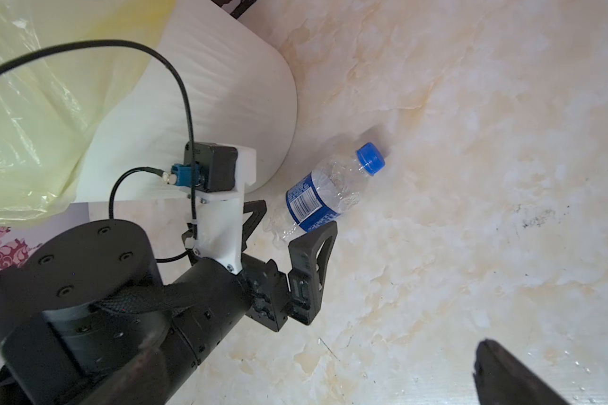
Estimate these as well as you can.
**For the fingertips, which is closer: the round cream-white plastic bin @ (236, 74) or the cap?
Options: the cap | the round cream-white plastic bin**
the cap

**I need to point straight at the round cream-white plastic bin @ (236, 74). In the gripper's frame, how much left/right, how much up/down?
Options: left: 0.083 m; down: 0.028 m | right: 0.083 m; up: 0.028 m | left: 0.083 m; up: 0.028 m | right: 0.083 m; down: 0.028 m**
left: 0.083 m; up: 0.028 m

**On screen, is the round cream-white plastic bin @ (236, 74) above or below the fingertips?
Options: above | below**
above

